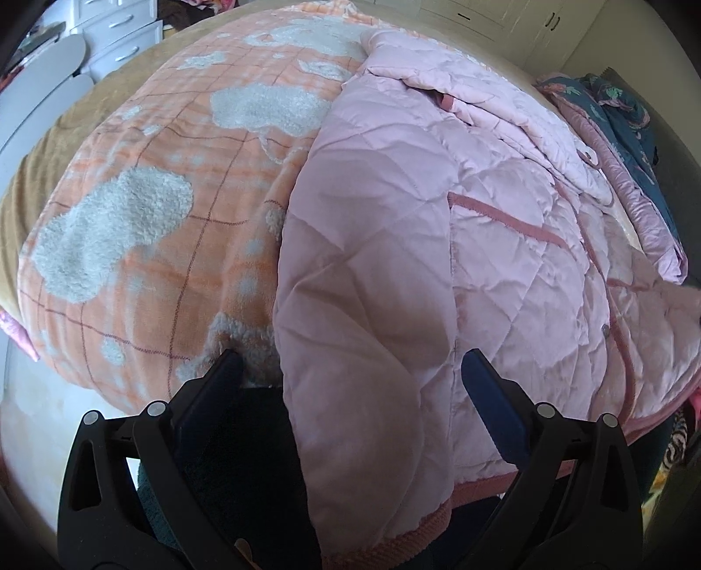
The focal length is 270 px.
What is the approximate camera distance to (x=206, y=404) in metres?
0.076

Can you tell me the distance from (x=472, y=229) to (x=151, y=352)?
19.0 cm

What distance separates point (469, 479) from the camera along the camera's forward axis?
0.340 ft

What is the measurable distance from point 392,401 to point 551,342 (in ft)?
0.445

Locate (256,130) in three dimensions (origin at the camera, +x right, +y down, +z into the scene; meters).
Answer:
(-0.076, -0.120, 0.184)

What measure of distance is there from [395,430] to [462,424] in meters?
0.061

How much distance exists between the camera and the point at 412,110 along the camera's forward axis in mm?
207

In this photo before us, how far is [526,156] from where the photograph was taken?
0.895ft

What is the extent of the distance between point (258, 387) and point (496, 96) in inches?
13.74

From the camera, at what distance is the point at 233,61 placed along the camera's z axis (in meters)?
0.233

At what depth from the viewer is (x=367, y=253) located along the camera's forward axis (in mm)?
117

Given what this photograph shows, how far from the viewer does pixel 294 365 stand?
0.262ft

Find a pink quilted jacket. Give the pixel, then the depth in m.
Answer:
(503,245), 0.155 m

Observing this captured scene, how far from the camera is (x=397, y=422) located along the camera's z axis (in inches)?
2.99

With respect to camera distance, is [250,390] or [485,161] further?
[485,161]

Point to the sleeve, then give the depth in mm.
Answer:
(363,373), 83 mm

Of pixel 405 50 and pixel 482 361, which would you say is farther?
pixel 405 50

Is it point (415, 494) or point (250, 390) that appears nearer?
point (415, 494)

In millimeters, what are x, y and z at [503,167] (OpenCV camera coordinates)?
(145, -106, 210)
